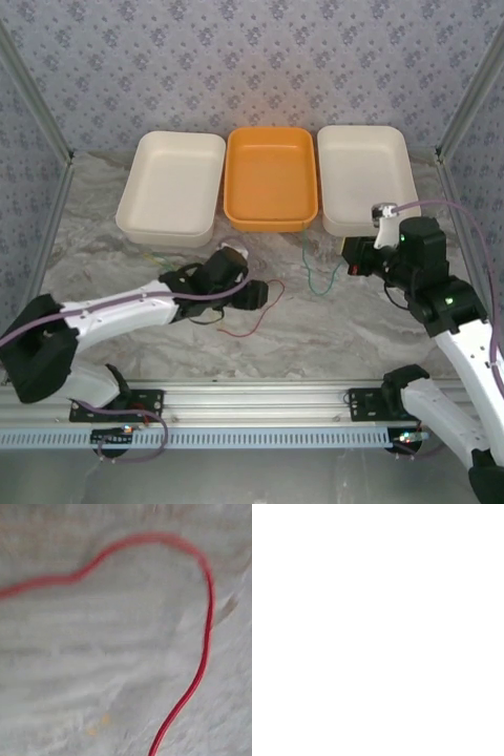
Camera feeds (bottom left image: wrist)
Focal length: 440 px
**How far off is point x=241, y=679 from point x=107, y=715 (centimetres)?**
7

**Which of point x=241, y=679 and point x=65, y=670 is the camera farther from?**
point x=241, y=679

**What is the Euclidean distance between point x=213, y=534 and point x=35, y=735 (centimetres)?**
13

